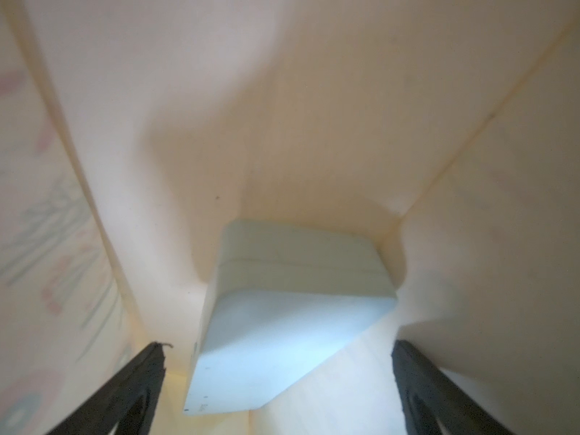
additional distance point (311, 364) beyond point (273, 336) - 3 centimetres
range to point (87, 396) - 13 centimetres
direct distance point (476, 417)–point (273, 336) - 6 centimetres
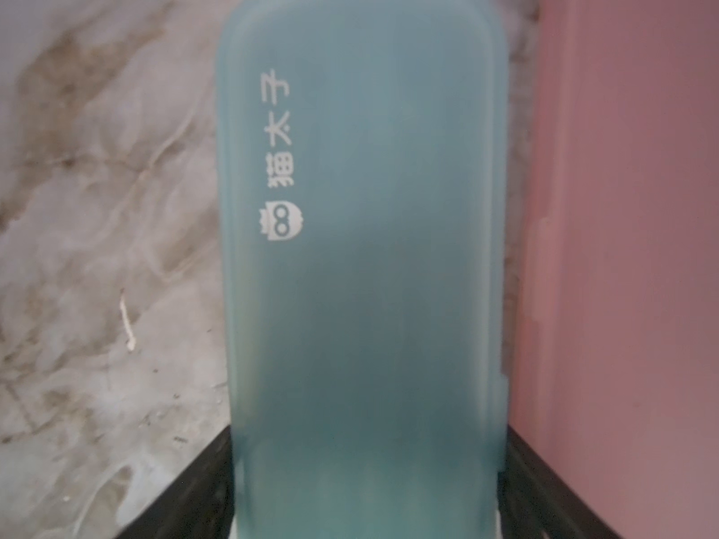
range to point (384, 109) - 7 centimetres
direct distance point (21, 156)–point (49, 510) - 11 centimetres
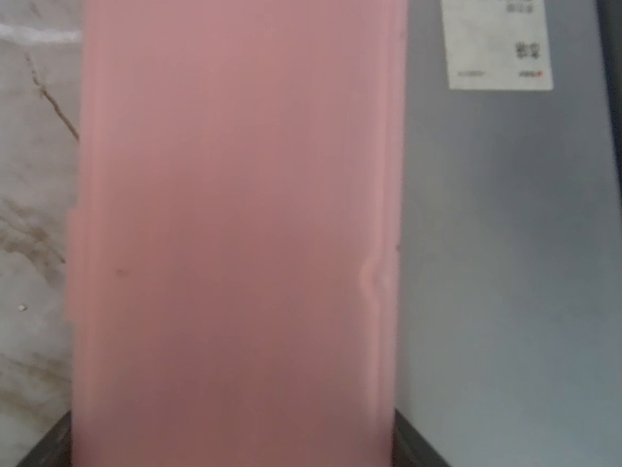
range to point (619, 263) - 12 centimetres
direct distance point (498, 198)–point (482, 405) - 5 centimetres
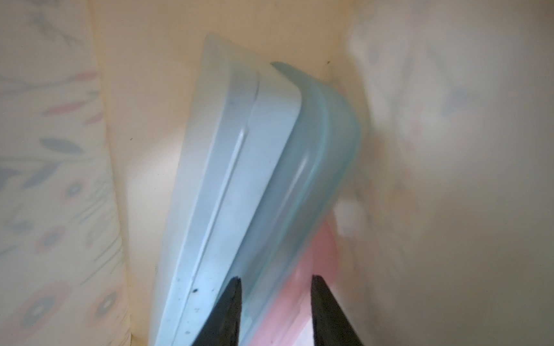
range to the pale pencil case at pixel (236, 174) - 9 centimetres
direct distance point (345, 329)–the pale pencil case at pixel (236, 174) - 6 centimetres
